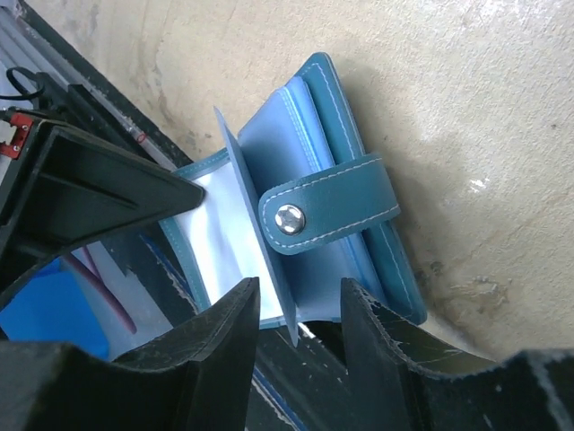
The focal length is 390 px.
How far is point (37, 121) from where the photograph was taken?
18.0 centimetres

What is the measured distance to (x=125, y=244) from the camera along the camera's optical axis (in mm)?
353

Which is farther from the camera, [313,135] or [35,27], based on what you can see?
[35,27]

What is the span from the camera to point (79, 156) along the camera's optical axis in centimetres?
19.5

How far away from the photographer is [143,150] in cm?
30.5

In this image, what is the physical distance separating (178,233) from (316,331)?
10.0 centimetres

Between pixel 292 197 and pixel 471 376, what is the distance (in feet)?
0.289

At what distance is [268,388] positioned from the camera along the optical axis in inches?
9.26

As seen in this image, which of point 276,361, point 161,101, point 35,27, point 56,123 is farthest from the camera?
point 35,27

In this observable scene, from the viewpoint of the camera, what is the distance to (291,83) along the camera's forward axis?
146 millimetres

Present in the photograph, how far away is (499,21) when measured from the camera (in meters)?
0.113

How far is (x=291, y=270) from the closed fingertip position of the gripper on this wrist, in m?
0.022

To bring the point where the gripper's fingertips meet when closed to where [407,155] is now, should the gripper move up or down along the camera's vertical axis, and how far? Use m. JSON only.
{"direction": "up", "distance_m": 0.051}

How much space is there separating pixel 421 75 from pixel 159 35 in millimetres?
186

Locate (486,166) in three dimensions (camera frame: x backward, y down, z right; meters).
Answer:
(-0.125, -0.016, 0.065)

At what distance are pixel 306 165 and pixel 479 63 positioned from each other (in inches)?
2.64

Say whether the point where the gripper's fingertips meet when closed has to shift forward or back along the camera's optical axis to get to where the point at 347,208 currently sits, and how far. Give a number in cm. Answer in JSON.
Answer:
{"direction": "back", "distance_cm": 2.4}

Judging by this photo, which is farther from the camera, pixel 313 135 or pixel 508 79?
pixel 313 135

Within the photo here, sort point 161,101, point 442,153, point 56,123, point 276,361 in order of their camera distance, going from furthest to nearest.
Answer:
1. point 161,101
2. point 276,361
3. point 56,123
4. point 442,153

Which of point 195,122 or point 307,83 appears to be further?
point 195,122

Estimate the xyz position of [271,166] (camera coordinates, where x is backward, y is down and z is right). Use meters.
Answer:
(-0.167, -0.021, -0.007)

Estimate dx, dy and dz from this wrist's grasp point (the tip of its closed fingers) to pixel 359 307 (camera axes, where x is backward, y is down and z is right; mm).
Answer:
(40, -3, 16)

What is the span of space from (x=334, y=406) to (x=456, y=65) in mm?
168

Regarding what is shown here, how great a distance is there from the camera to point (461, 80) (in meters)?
0.125

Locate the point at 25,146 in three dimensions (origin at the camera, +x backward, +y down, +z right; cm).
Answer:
(-17.9, -3.1, -11.8)

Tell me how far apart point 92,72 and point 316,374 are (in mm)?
311

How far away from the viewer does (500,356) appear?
0.134 m
